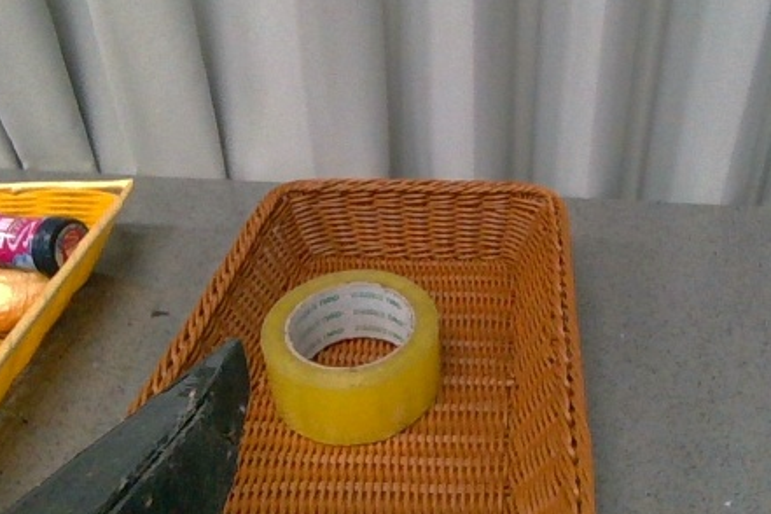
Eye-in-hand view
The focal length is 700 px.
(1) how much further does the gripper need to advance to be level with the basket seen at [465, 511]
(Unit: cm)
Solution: 17.0 centimetres along the approach axis.
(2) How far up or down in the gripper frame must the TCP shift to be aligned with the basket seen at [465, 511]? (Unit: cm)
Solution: Approximately 27.1 centimetres down.
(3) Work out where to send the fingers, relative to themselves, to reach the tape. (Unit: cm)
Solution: Move 7.9 centimetres left, 23.4 centimetres down and 21.1 centimetres forward.
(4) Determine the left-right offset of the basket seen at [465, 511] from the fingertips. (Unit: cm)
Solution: About 0.8 centimetres left.
